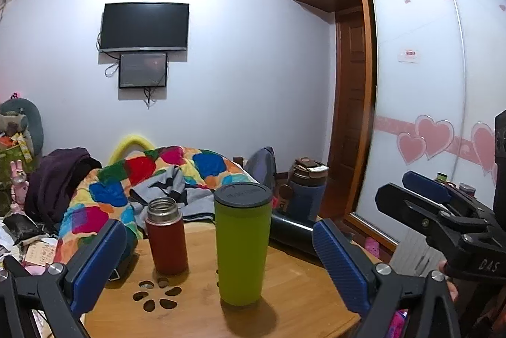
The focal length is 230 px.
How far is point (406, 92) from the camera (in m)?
1.025
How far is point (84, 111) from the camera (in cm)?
163.5
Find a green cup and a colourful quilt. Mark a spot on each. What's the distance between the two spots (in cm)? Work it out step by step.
Green cup: at (241, 205), depth ~ 21.8 cm
Colourful quilt: at (100, 198), depth ~ 78.6 cm
Difference across the image ~ 50.1 cm
Depth difference = 78.6 - 21.8 = 56.8 cm
Total distance = sqrt(difference across the image**2 + depth difference**2) = sqrt(50.1**2 + 56.8**2) = 75.7 cm
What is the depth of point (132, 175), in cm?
90.3
